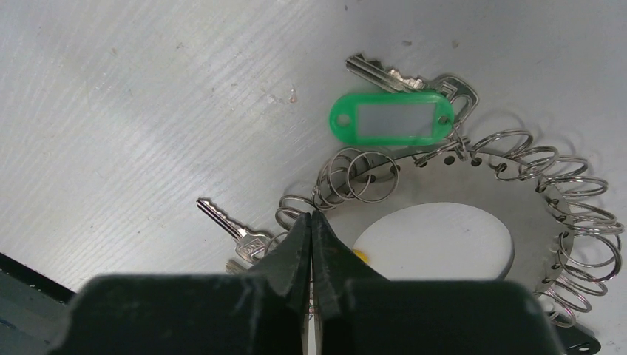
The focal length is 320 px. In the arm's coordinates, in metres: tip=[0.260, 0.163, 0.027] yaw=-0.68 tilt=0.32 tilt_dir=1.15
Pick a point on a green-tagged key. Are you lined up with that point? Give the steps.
Green-tagged key: at (373, 118)
Spot straight below the gripper: (313, 204)
Gap right in the image: about 0.025 m
Gap up in the image: about 0.047 m
Image right, in the arm's axes = (cos(yaw), sin(yaw)) = (cos(-0.68), sin(-0.68)) = (0.778, -0.629)
Image up, in the arm's axes = (-sin(yaw), cos(yaw)) = (0.629, 0.778)
Move = gap right * image right + gap up * image up = 0.025 * (0.778, -0.629) + 0.047 * (0.629, 0.778) = (0.049, 0.021) m
Goal = tip + move = (0.260, 0.163) + (0.049, 0.021) = (0.309, 0.184) m
Length of the move = sqrt(0.049^2 + 0.021^2) = 0.053 m
Lined up (within 0.02 m)? 0.053 >= 0.02, so no
